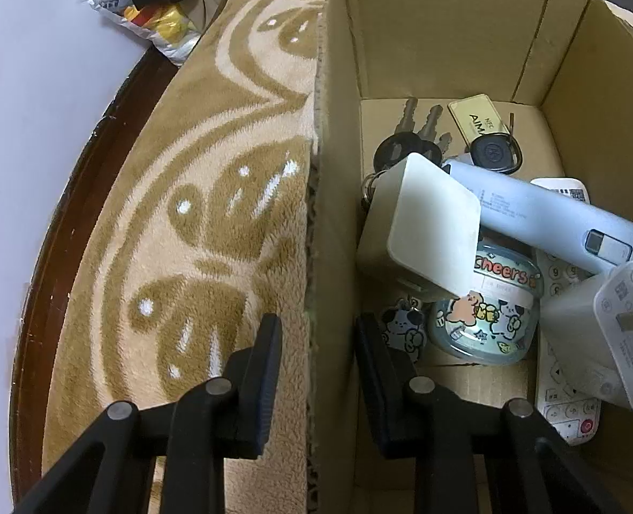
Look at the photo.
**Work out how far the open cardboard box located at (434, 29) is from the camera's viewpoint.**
The open cardboard box located at (434, 29) sits about 14 centimeters away.

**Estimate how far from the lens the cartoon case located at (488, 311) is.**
About 13 centimeters from the camera.

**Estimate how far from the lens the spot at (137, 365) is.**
20 centimeters or so.

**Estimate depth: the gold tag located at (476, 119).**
Its depth is about 18 centimeters.

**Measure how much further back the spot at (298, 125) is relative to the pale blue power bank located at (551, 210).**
11 centimeters, approximately.

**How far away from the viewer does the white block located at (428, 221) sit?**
Depth: 12 centimeters.

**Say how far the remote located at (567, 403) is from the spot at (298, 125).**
About 24 centimeters.

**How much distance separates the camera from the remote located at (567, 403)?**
Its depth is about 12 centimeters.

